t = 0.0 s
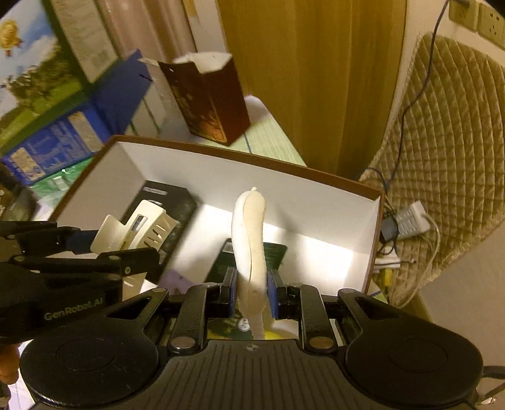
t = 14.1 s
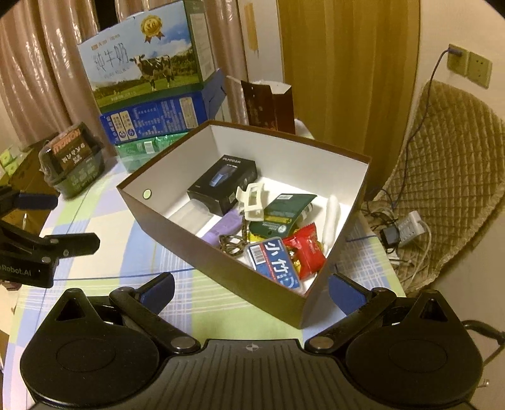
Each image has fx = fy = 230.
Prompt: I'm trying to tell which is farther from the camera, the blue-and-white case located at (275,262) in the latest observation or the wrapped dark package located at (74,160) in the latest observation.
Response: The wrapped dark package.

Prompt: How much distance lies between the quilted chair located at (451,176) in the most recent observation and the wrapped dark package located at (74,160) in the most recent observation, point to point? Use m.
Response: Around 1.072 metres.

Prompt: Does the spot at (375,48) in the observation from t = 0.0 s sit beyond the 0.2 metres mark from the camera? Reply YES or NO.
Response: YES.

